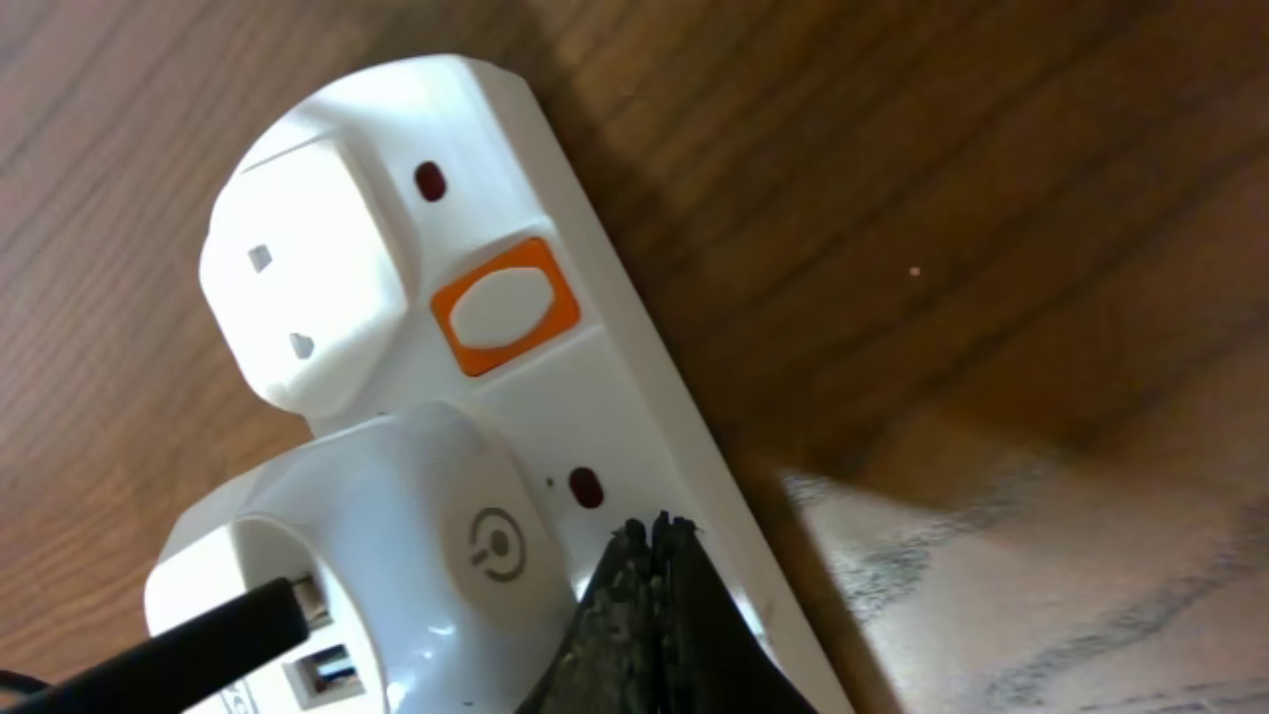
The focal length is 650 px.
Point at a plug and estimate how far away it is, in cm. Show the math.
Location: (298, 268)
Edge pixels: (251, 167), (357, 391)
Size in pixels = sqrt((357 - 251)**2 + (391 - 167)**2) = 248 px
Actual size ~ 4.5 cm
Depth = focal length * actual size / size in pixels = 650 * 4.5 / 248 = 11.8 cm
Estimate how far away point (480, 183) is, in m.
0.104
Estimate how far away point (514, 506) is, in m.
0.088
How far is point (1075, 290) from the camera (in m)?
0.090
